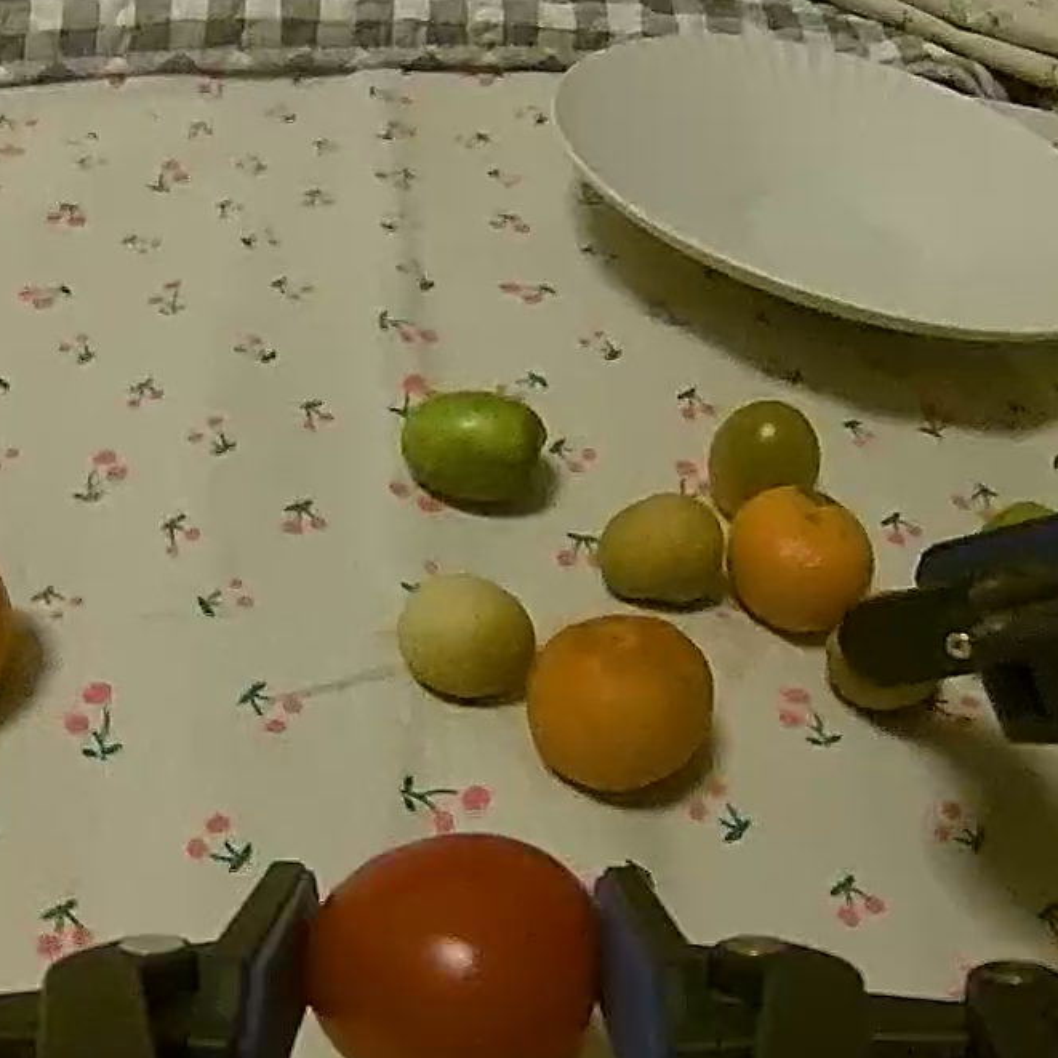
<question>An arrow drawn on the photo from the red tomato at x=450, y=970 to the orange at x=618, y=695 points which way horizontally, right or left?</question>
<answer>right</answer>
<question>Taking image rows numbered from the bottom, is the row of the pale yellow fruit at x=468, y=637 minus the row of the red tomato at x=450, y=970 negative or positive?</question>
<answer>positive</answer>
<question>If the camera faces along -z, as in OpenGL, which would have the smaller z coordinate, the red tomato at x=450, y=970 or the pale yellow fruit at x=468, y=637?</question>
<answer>the pale yellow fruit</answer>
